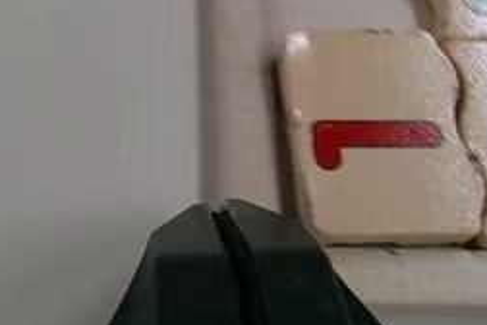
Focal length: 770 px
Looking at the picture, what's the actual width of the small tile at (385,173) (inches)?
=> approximately 1.1 in
